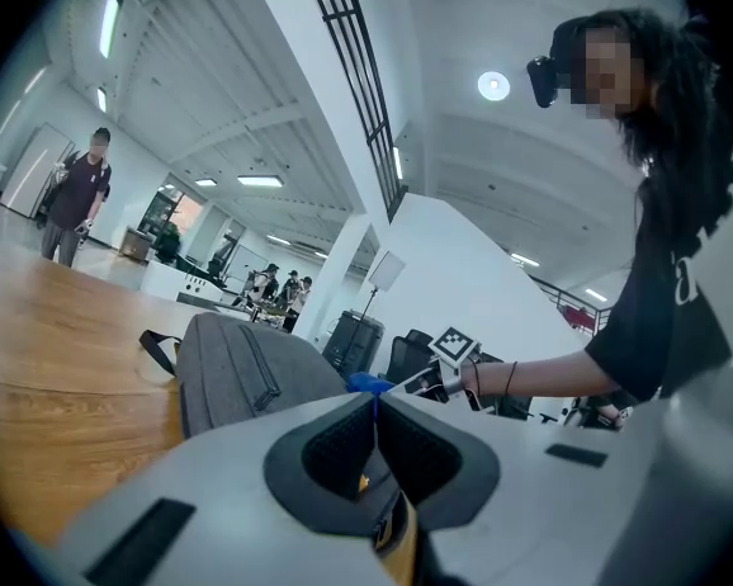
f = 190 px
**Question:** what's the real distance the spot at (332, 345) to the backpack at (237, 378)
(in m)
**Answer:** 2.23

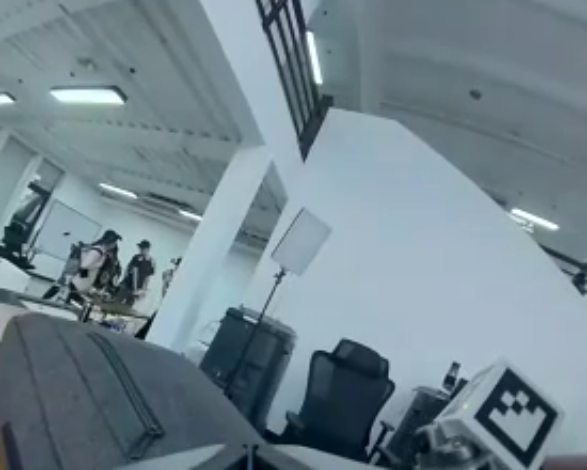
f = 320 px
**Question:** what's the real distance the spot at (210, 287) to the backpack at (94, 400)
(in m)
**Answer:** 2.42

